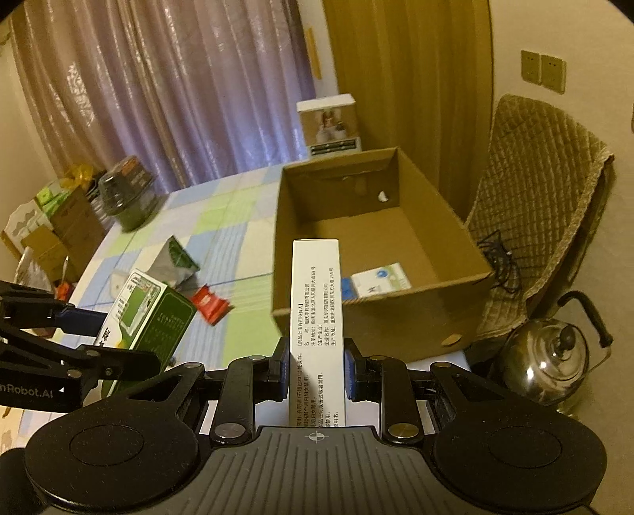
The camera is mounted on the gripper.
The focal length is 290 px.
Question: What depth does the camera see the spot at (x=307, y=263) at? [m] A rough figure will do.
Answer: Close to 0.15 m.

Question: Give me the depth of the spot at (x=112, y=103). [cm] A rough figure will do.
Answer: That's 120 cm.

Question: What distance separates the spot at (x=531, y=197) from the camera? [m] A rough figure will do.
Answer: 0.59 m from the camera.

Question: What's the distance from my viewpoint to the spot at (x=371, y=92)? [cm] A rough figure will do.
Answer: Approximately 70 cm.

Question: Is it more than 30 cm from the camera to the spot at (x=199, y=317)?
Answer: yes

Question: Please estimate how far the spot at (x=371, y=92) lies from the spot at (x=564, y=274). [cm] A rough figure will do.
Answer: About 72 cm, straight-line.

